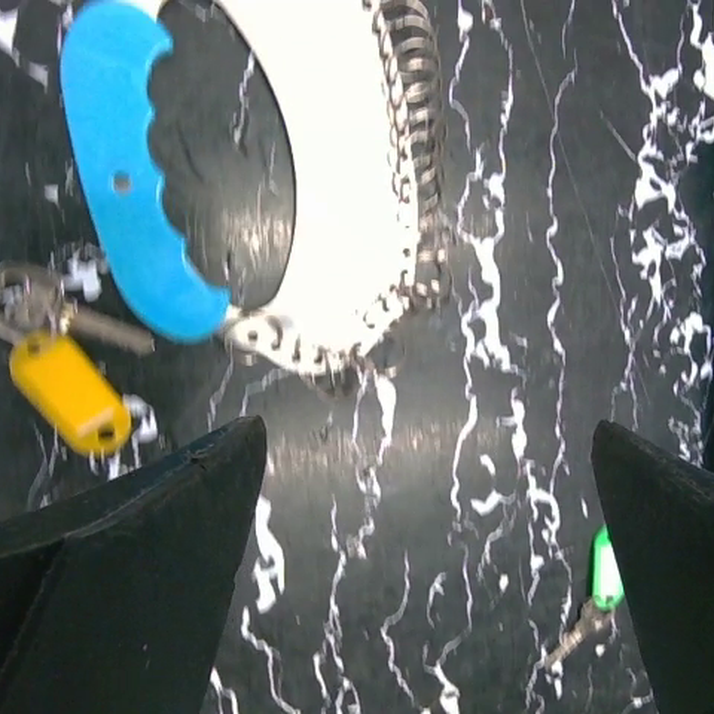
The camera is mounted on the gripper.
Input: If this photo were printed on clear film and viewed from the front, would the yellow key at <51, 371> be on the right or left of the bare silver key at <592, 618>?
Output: left
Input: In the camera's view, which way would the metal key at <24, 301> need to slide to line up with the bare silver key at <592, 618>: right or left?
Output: right
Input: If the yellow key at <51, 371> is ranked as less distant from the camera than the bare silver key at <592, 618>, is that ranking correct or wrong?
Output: correct
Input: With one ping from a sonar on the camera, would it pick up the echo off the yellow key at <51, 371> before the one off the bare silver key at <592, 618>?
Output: yes
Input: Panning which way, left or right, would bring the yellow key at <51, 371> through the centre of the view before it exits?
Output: left
